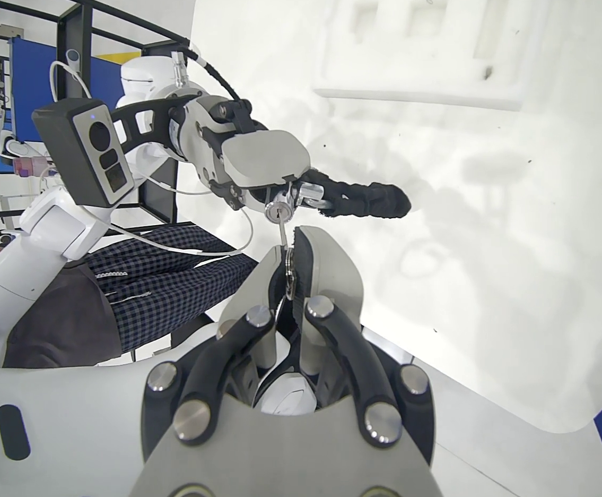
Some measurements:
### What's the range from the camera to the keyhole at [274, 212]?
16.1 centimeters

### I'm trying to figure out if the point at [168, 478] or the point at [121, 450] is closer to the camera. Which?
the point at [168, 478]

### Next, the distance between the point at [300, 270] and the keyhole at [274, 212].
6.0 centimeters

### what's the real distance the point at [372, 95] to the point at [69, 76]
117.5 centimeters

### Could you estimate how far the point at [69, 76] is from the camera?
87.2 centimeters

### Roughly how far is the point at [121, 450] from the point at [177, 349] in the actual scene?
18.2 centimeters

